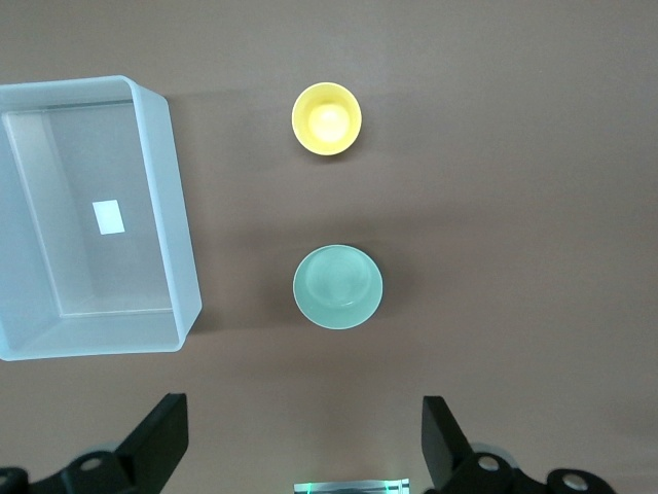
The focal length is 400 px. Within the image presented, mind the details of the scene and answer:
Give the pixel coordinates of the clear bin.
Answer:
[165, 206]

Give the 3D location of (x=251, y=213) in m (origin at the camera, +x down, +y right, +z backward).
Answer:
(-0.052, -0.112, -0.551)

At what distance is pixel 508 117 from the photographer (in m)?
0.510

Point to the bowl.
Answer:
(338, 286)

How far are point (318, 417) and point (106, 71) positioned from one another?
579mm

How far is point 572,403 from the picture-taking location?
62.4cm

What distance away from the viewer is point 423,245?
55.9cm

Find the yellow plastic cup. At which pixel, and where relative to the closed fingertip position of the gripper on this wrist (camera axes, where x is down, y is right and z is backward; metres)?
[326,118], offset (-0.232, 0.003, -0.347)

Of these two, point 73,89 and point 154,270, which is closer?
point 73,89

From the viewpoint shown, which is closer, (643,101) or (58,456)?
(643,101)

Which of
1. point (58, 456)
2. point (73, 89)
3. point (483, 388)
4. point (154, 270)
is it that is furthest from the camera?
point (58, 456)

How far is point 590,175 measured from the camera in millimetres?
528

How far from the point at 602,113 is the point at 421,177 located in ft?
0.797

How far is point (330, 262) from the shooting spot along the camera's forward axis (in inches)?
22.36

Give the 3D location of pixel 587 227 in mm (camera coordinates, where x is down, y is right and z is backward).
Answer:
(-32, 354, -547)

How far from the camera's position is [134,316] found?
0.589 metres

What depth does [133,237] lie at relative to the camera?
561 mm

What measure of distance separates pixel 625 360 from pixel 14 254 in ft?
2.909

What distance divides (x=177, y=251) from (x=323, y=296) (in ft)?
0.690

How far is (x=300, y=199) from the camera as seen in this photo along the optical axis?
0.544 metres
